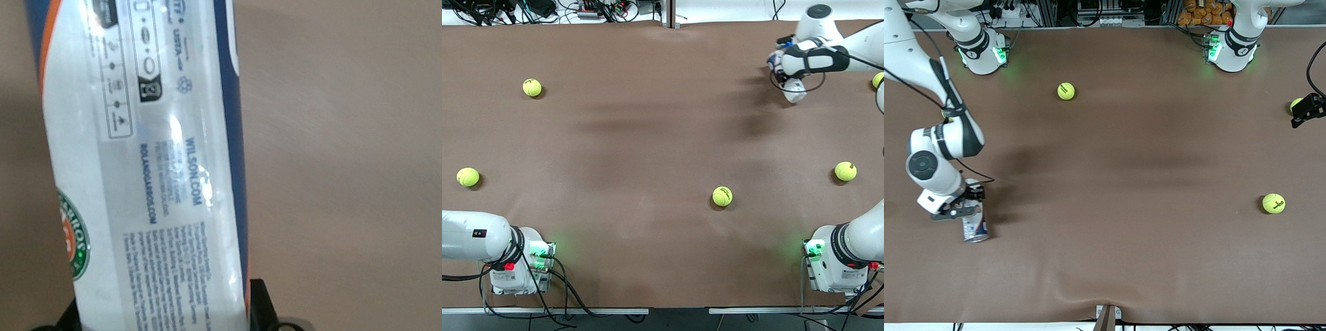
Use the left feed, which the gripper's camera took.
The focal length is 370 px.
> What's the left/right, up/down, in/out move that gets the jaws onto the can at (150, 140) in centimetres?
Left: 0.3 centimetres, then up: 7.2 centimetres, then back: 5.3 centimetres.
